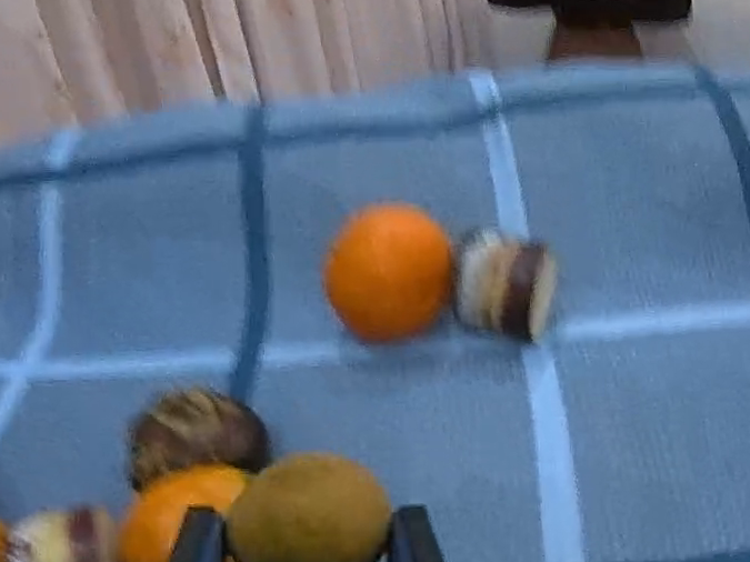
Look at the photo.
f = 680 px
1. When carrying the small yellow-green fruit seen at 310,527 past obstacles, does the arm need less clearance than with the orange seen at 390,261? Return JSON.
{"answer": "yes"}
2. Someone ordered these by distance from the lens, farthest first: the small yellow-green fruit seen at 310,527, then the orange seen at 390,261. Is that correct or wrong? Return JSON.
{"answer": "wrong"}
